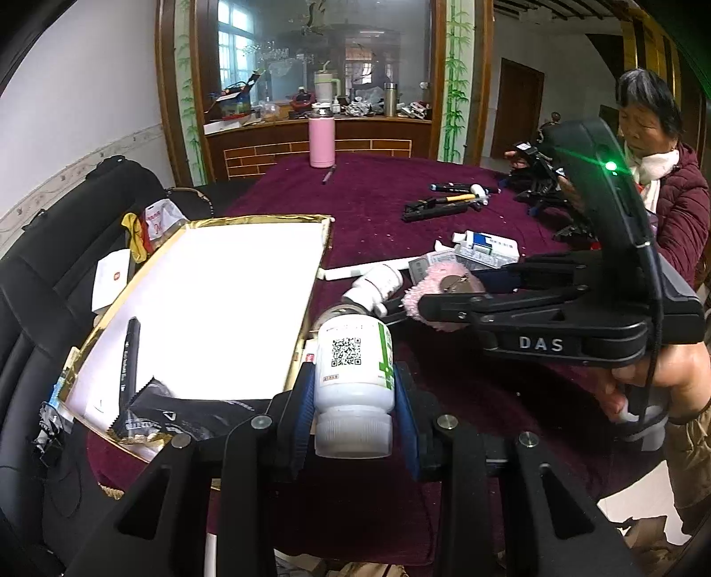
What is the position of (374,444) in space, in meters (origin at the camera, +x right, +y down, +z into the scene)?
(0.007, 0.053, 0.089)

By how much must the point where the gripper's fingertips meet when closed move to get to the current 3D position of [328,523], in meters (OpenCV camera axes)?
(-0.017, 0.113, 0.004)

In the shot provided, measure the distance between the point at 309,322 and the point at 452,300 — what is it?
0.428 ft

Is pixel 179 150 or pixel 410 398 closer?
pixel 410 398

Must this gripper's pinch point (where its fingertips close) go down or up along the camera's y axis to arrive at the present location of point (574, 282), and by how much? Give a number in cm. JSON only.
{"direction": "up", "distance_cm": 4.5}

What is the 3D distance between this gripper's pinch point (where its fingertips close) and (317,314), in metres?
0.15

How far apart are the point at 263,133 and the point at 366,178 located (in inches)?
35.23

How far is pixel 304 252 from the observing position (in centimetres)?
34.9

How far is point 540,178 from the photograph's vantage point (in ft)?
1.73

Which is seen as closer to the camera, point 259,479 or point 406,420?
point 259,479

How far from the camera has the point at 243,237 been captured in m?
0.36

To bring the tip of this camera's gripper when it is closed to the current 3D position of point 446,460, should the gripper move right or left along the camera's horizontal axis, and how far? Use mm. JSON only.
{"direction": "right", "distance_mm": 27}

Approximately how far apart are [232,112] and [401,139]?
858mm

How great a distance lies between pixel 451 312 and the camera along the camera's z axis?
0.517 ft

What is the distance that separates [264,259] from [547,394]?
1.178 feet

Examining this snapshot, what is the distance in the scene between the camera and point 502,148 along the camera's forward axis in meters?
3.66

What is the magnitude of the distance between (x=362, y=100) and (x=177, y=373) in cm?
142.1

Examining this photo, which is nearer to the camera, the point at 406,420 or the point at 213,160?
the point at 406,420

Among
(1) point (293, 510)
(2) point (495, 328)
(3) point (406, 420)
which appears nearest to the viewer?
(3) point (406, 420)

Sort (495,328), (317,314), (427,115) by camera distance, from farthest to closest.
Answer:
(427,115) → (317,314) → (495,328)

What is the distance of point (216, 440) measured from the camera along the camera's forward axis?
73 mm

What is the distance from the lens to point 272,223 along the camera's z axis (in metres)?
0.35

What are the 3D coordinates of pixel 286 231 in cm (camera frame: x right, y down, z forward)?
(-9.2, -9.2, 35.5)

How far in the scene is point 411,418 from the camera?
8.2cm

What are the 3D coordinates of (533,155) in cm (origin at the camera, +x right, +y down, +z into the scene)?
(42.8, -34.4, 48.3)

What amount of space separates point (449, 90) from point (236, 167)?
1239 mm

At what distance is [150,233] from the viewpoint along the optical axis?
900mm
